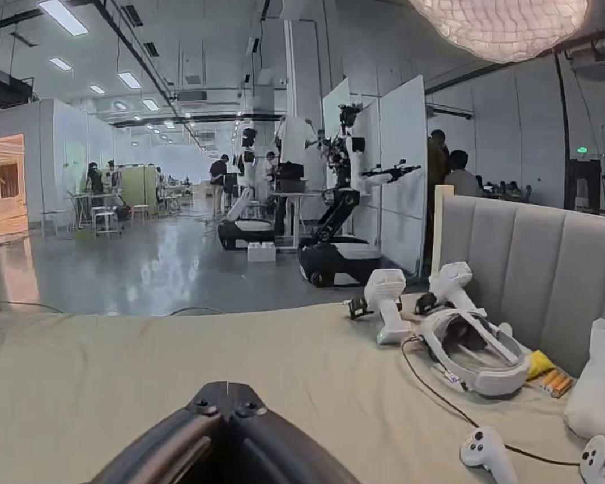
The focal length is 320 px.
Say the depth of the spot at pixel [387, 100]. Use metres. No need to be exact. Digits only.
3.12
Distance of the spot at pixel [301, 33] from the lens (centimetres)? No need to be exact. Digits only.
543
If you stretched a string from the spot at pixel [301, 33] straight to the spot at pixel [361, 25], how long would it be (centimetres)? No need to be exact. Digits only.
166
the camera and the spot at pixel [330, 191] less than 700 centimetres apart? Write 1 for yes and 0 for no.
1
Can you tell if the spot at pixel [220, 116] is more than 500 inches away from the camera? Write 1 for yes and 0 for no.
0
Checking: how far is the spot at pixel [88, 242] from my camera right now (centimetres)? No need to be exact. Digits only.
433
